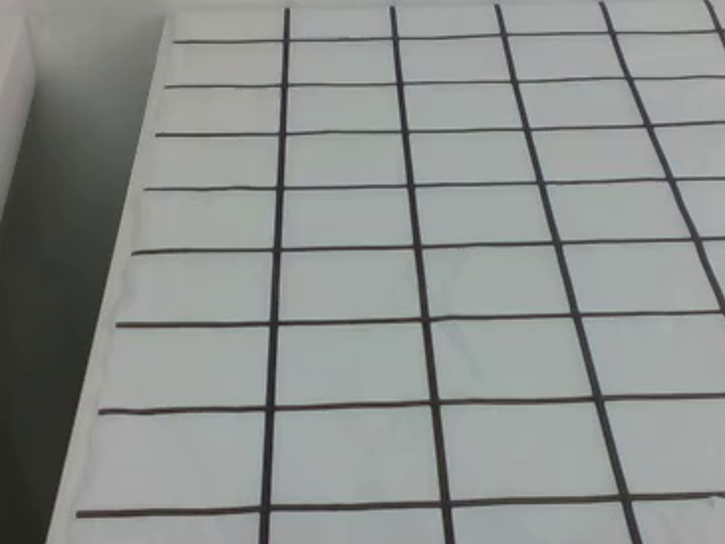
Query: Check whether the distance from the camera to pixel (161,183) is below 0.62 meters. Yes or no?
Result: Yes.
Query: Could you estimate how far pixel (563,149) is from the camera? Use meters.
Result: 0.502 meters or so.
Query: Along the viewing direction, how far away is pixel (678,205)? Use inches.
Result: Close to 18.4 inches.
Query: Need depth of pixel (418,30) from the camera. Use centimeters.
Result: Its depth is about 59.3 centimeters.
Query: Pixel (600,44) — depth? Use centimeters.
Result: The depth is 57.7 centimeters.
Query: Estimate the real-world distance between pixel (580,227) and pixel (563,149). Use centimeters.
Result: Around 5.7 centimeters.
